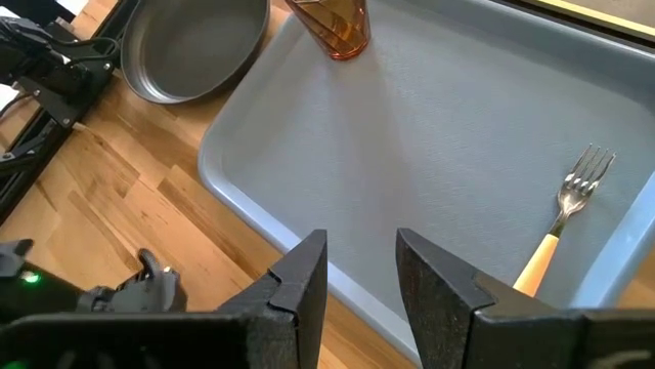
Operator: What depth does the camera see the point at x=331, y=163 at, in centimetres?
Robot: 39.3 cm.
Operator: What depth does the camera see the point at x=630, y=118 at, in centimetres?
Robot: 31.4 cm.
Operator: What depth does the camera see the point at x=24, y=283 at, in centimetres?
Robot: 24.8 cm.
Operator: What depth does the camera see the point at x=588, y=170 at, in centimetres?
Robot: 31.3 cm.
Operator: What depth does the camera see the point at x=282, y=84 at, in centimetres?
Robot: 44.0 cm.
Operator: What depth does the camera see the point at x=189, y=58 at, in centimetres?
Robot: 49.7 cm.
